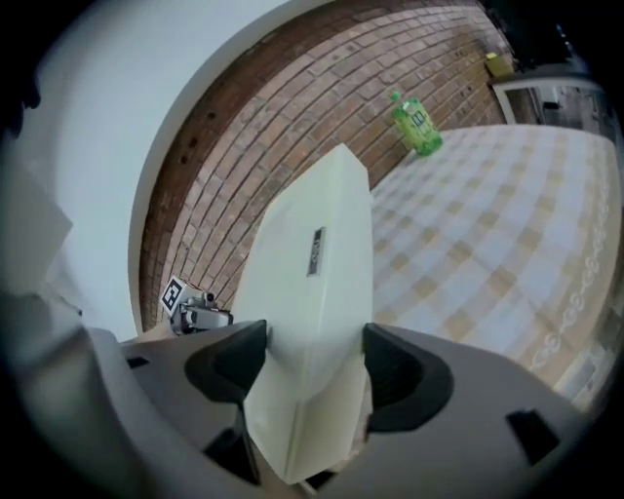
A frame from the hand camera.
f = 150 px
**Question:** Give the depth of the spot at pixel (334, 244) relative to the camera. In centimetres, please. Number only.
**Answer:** 9

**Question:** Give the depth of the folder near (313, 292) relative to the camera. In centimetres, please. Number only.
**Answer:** 8

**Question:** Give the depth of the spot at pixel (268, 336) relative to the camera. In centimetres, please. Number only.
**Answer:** 9

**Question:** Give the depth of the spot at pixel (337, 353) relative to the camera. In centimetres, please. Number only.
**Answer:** 7

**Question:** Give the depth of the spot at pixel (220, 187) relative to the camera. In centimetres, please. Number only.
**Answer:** 46

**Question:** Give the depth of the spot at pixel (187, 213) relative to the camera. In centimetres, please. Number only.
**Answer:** 49

